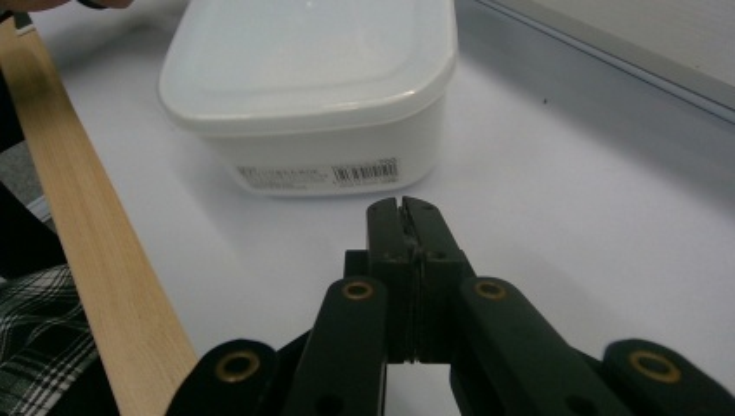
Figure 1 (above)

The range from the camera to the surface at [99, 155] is 22.1 centimetres.
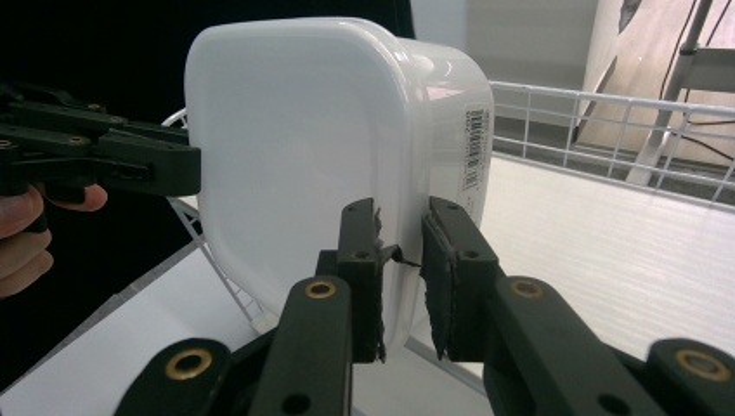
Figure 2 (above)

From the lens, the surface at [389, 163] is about 10.6 centimetres away.
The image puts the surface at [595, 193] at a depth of 22.0 centimetres.
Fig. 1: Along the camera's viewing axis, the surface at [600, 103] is 18.4 centimetres out.
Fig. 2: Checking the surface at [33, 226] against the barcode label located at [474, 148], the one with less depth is the barcode label located at [474, 148].
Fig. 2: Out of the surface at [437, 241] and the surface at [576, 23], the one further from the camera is the surface at [576, 23].
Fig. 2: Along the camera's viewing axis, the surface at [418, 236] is 10.9 centimetres out.
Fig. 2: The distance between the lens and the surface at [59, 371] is 43.9 centimetres.
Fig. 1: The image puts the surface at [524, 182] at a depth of 17.0 centimetres.
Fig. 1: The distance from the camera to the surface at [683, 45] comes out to 17.3 centimetres.
